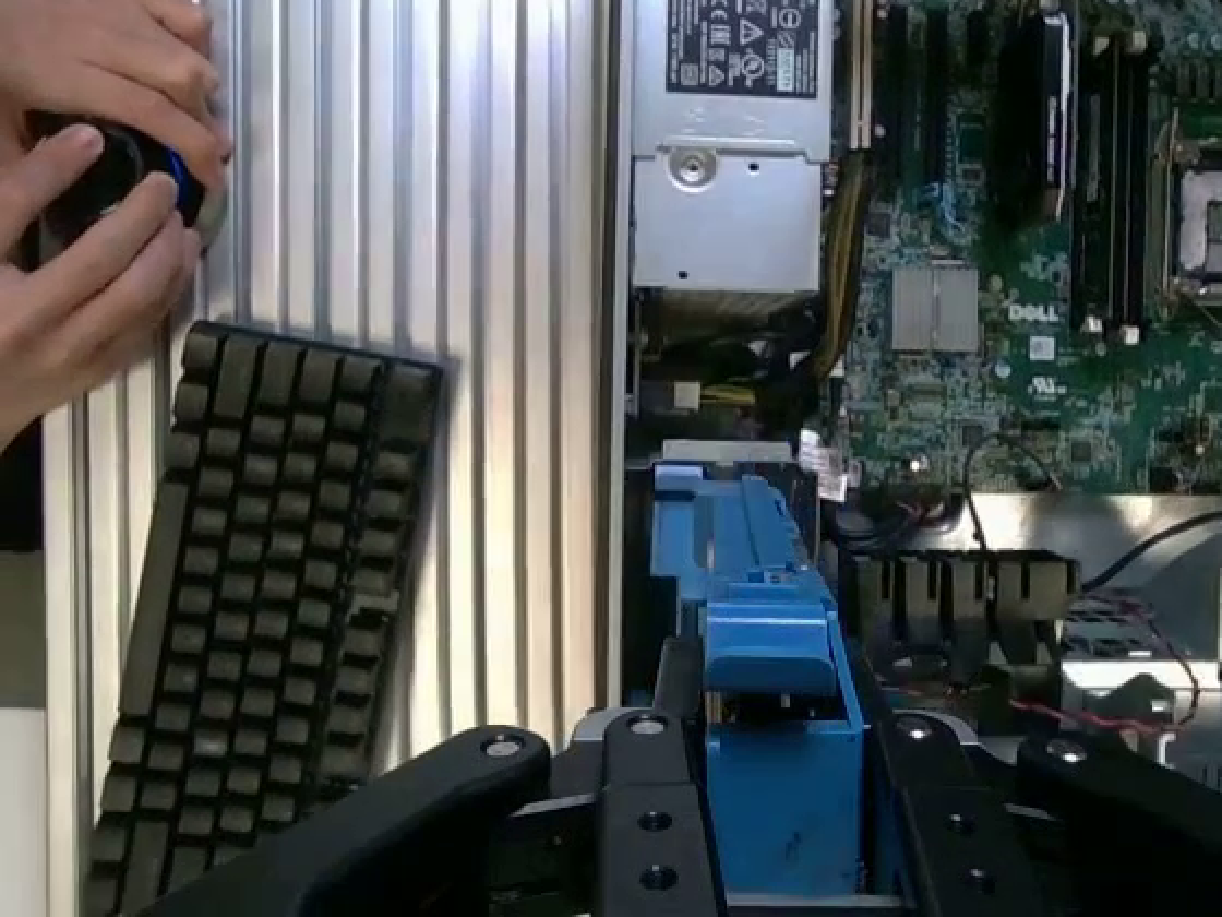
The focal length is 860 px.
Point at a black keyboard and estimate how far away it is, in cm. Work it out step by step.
Position in the image: (265, 592)
Opposite edges: (137, 615), (387, 663)
Size in pixels = sqrt((387 - 137)^2 + (663 - 615)^2) = 255 px
Actual size ≈ 12.0 cm
Depth = focal length * actual size / size in pixels = 860 * 12.0 / 255 = 40.5 cm
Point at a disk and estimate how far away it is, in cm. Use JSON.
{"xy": [764, 614], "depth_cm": 13.3}
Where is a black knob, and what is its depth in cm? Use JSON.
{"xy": [110, 175], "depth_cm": 38.5}
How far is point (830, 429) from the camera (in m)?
0.388
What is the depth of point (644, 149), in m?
0.282
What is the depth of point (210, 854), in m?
0.417
